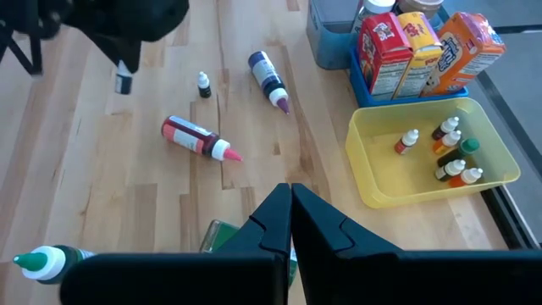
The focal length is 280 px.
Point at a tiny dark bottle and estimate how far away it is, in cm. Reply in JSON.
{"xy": [202, 84], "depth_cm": 41.8}
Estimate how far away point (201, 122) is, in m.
0.421
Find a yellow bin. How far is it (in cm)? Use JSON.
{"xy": [500, 160], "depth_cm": 34.3}
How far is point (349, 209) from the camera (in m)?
0.366
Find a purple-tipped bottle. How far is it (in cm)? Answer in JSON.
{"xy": [268, 80], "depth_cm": 42.4}
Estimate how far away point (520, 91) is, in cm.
165.0
